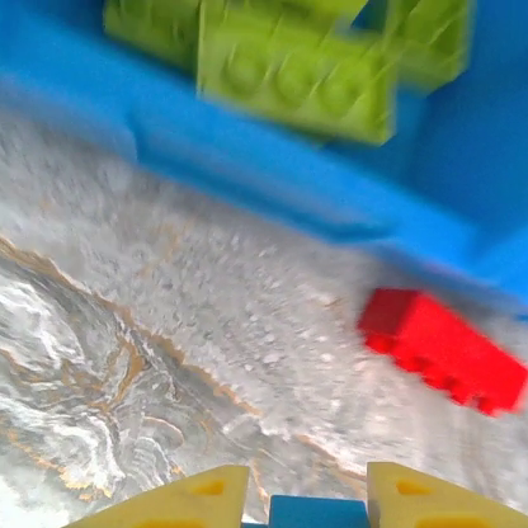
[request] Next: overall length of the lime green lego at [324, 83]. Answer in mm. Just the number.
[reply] 63
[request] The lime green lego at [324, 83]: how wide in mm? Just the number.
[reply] 31
